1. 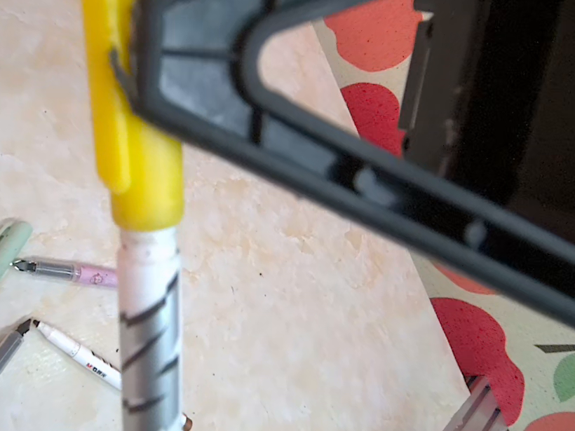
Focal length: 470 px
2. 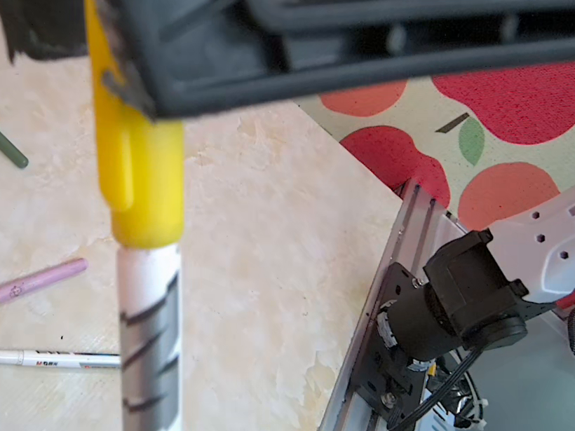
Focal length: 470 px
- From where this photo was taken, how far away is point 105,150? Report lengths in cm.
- about 5.9 centimetres
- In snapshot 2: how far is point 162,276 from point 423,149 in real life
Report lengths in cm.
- about 76.7 centimetres
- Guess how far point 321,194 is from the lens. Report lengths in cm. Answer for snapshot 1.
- about 6.5 centimetres
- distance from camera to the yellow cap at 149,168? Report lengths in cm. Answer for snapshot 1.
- about 6.0 centimetres
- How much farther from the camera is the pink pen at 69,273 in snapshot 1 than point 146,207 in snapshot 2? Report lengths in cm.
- 22.1 centimetres
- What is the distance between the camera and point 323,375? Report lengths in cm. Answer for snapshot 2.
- about 47.7 centimetres
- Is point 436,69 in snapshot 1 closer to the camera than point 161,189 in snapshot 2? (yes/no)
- no
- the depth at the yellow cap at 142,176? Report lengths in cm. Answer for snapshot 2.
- about 6.0 centimetres
